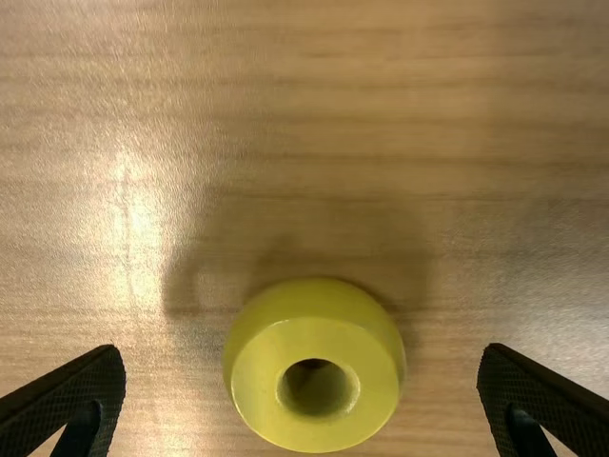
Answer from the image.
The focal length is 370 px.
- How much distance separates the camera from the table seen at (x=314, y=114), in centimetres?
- 9.1 centimetres
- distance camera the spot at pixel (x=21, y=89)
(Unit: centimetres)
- 9.1 centimetres
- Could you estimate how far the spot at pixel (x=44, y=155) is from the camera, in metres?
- 0.097 metres
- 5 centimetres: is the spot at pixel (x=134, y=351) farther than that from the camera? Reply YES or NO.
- YES
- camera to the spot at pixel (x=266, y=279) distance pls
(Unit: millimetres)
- 106 millimetres
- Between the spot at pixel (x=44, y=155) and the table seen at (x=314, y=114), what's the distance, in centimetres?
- 7.2 centimetres
